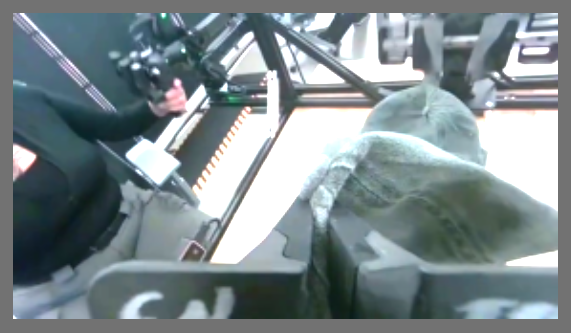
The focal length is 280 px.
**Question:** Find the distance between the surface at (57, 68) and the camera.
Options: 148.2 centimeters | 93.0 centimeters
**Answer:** 148.2 centimeters

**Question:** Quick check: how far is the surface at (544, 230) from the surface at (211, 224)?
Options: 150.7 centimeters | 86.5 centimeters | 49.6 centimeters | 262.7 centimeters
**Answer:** 49.6 centimeters

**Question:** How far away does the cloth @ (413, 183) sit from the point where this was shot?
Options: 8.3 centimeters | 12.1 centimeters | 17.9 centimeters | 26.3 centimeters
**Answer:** 12.1 centimeters

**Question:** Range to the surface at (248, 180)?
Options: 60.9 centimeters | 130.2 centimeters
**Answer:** 60.9 centimeters

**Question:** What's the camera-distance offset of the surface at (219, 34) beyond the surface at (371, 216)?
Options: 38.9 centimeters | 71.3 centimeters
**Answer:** 71.3 centimeters

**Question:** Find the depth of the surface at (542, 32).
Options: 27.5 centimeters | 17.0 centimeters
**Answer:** 27.5 centimeters

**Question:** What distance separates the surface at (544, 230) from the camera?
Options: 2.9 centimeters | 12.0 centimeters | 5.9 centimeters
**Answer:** 12.0 centimeters

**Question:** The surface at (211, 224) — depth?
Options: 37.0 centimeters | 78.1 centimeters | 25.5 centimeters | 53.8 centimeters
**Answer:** 53.8 centimeters

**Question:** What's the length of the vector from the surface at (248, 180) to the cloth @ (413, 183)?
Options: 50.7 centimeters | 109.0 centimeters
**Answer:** 50.7 centimeters

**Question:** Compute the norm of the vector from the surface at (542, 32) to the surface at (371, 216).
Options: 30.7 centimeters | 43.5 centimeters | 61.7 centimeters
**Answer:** 30.7 centimeters

